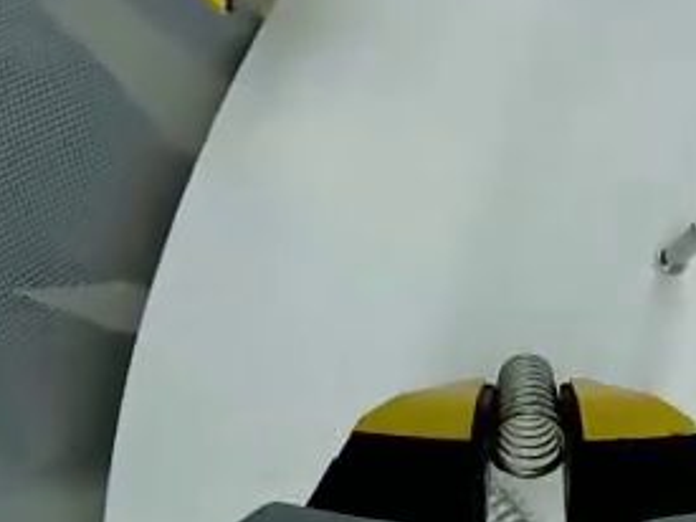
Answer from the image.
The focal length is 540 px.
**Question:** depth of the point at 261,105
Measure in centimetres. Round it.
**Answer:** 29

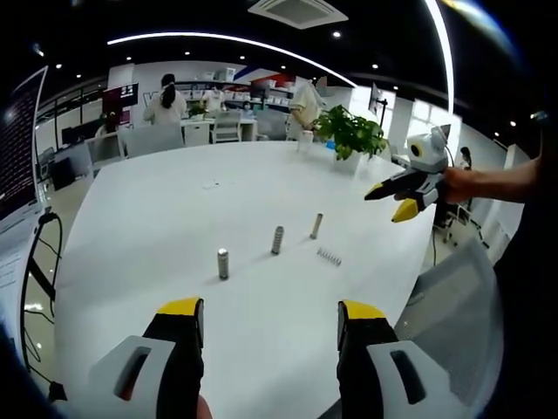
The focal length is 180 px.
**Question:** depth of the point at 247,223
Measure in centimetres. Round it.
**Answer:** 41

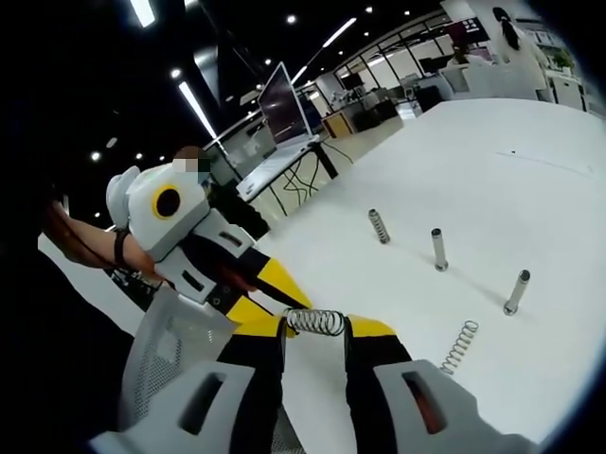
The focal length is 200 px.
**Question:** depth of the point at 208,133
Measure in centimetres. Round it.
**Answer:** 453

